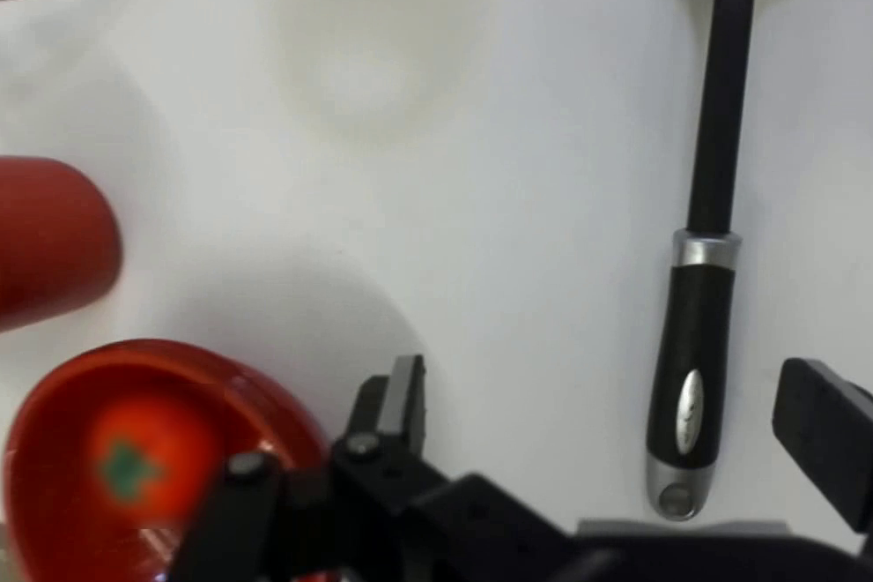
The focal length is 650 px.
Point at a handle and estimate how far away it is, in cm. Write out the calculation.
Position in the image: (691, 367)
Edge pixels: (655, 371), (725, 379)
Size in pixels = sqrt((725 - 655)^2 + (379 - 371)^2) = 70 px
Actual size ≈ 2.7 cm
Depth = focal length * actual size / size in pixels = 650 * 2.7 / 70 = 25.1 cm
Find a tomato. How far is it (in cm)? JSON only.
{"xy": [151, 456], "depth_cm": 28.6}
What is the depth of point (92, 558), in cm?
31.1
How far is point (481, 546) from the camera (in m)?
0.085
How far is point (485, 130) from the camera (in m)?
0.280
